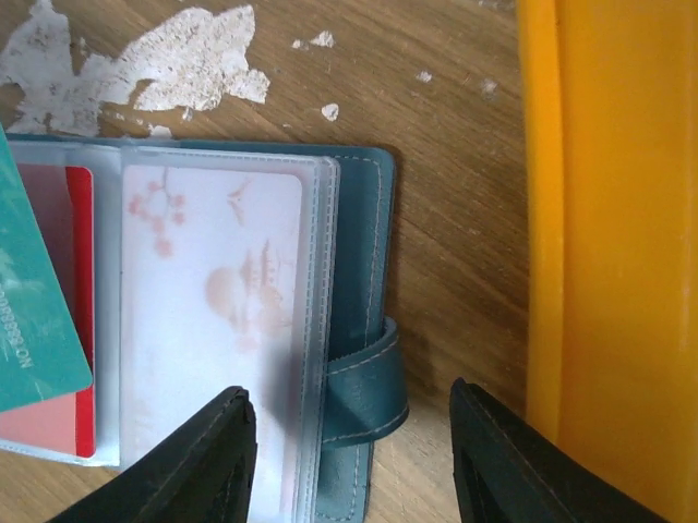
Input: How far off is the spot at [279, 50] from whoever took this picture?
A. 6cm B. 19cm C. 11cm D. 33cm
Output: C.
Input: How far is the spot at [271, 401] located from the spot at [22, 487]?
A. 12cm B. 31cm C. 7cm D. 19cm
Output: A.
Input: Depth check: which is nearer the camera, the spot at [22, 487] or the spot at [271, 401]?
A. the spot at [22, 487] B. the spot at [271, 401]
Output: B.
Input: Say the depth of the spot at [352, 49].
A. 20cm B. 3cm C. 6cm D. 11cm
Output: D.
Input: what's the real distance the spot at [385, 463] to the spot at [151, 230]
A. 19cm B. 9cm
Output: B.
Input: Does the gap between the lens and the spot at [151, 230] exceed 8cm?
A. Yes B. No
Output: A.
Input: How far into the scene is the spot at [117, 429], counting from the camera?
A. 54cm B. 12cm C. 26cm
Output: B.
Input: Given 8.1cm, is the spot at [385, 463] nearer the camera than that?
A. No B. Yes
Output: A.
